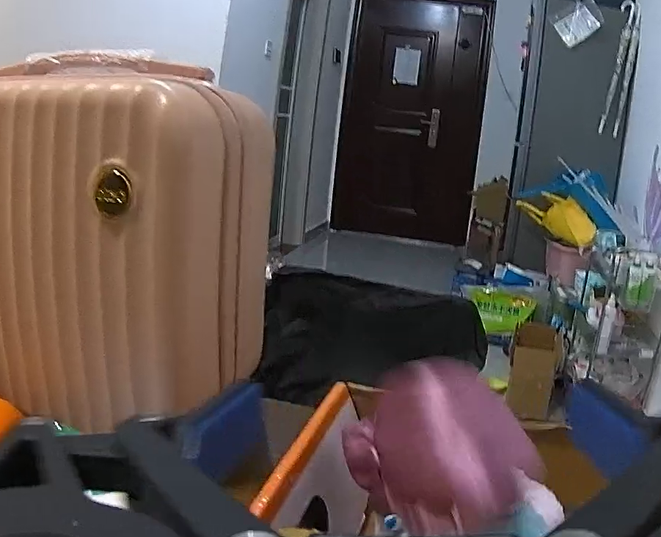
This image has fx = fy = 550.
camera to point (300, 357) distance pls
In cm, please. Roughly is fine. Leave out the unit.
113
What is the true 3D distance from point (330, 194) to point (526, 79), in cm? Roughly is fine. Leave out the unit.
238
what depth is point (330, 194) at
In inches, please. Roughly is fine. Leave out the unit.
184
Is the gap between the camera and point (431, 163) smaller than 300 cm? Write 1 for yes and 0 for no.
0
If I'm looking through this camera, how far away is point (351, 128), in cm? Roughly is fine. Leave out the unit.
454
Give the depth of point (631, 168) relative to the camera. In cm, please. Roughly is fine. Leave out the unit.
230
